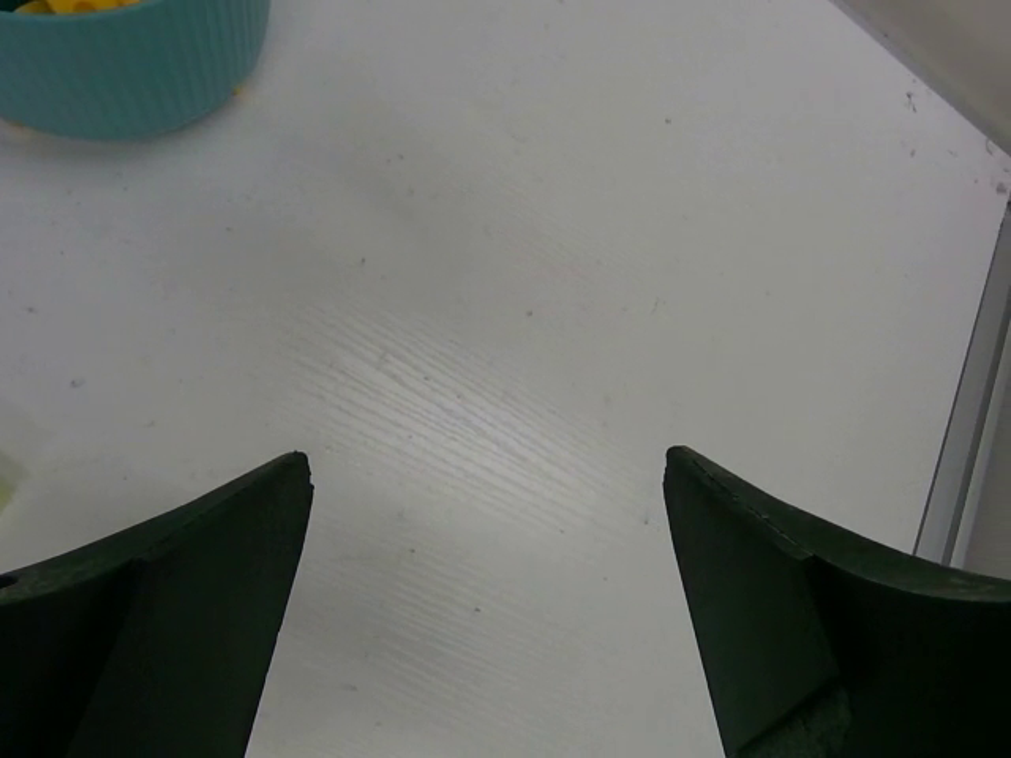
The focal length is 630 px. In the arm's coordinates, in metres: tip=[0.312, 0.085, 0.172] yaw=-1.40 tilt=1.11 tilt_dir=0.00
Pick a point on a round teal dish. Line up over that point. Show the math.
Round teal dish: pixel (131, 71)
Going straight down, the gripper lands at: (395, 491)
Gap right in the image ≈ -0.107 m
Gap up in the image ≈ 0.140 m
Image right, in the arm's axes = (cos(yaw), sin(yaw)) = (cos(-1.40), sin(-1.40)) = (0.170, -0.985)
Image up, in the arm's axes = (-sin(yaw), cos(yaw)) = (0.985, 0.170)
Move = gap right · image right + gap up · image up = -0.107 · (0.170, -0.985) + 0.140 · (0.985, 0.170) = (0.120, 0.129) m
Target = tip + move = (0.312, 0.085) + (0.120, 0.129) = (0.432, 0.214) m
Length of the move = √(0.120² + 0.129²) = 0.176 m
Lined up already (within 0.02 m)? 0.176 ≥ 0.02, so no
